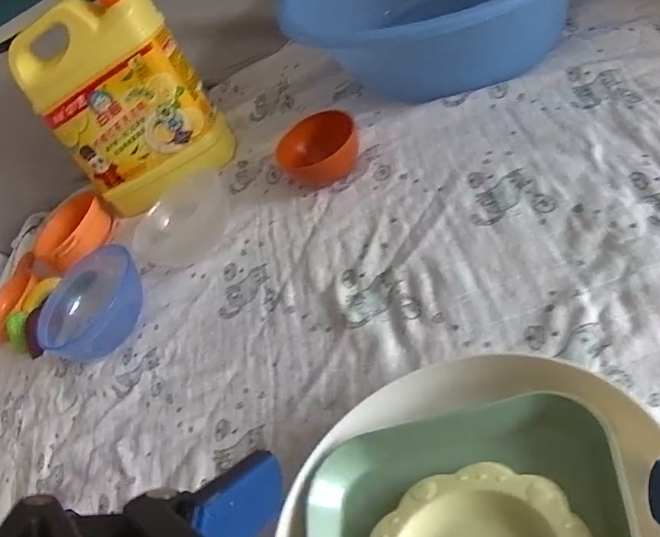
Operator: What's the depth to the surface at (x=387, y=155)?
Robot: 42.8 cm
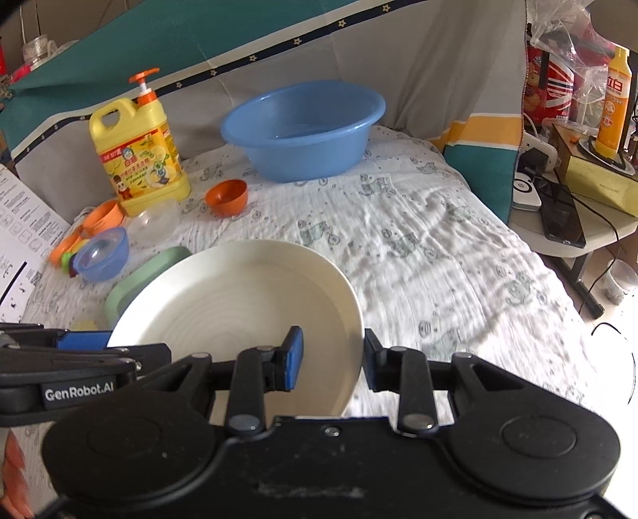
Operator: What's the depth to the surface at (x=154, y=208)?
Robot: 41.1 cm
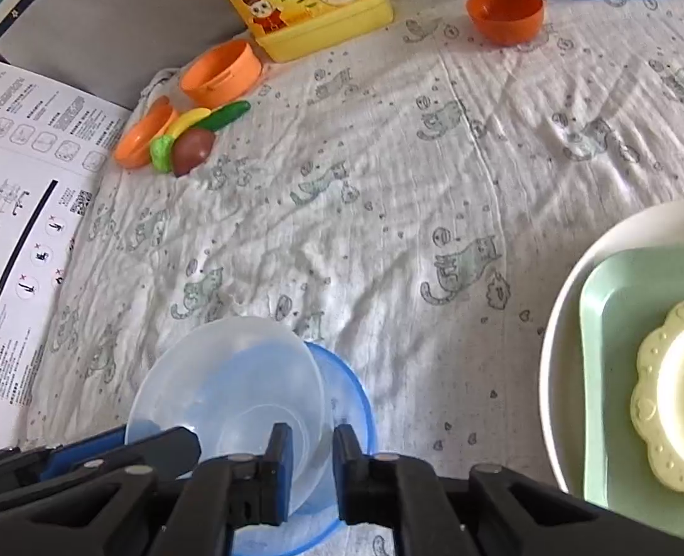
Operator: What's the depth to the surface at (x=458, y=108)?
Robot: 32.2 cm
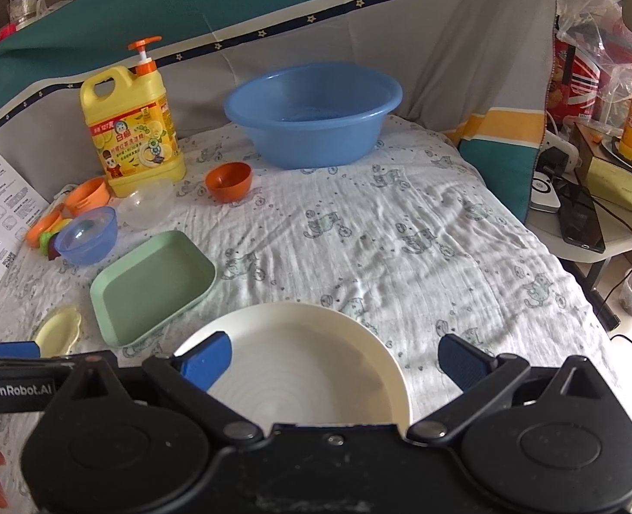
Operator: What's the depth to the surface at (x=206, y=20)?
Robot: 43.7 cm
